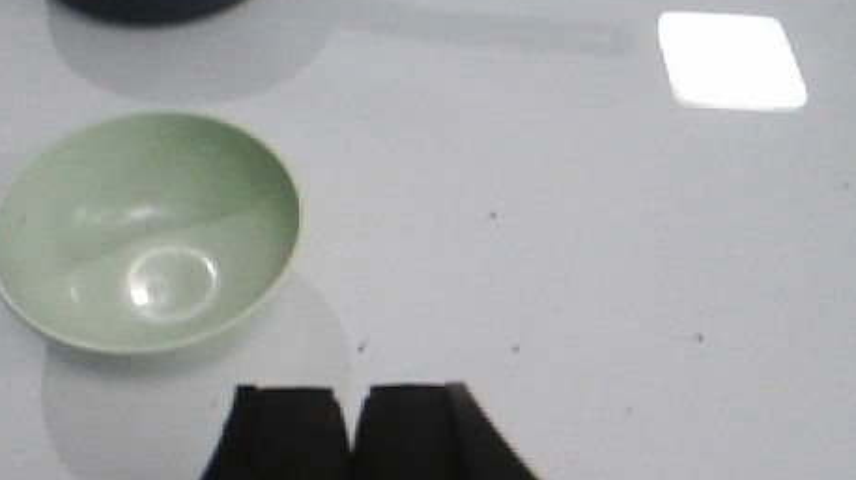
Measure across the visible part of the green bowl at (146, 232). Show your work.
Physical size ~ 11.3 cm
Opposite edges: (143, 114), (143, 352)
Size in pixels = 352 - 114 = 238 px
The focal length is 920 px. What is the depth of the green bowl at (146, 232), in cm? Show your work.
Distance from the camera = focal length * physical size / size in pixels = 920 * 11.3 / 238 = 43.7 cm
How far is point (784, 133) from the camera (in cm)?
52.0
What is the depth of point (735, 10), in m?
0.588
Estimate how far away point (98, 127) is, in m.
0.439
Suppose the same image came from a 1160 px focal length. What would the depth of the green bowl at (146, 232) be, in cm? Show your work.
Distance from the camera = focal length * physical size / size in pixels = 1160 * 11.3 / 238 = 55.1 cm
